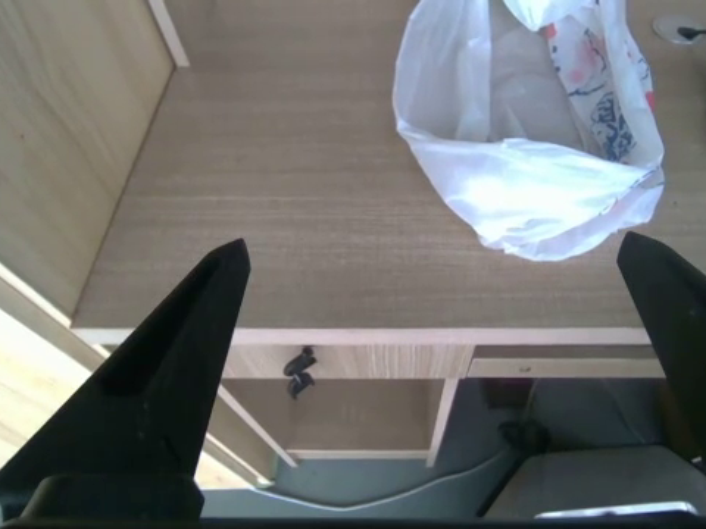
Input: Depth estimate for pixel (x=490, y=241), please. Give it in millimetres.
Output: 372mm
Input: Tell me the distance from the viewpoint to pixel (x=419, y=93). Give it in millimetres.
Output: 453mm
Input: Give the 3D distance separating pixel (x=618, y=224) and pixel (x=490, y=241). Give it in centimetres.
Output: 10.2cm
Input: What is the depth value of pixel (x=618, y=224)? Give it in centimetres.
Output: 36.8cm
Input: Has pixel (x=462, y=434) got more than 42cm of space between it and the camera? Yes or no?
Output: yes
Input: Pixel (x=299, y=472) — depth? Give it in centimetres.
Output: 97.3cm
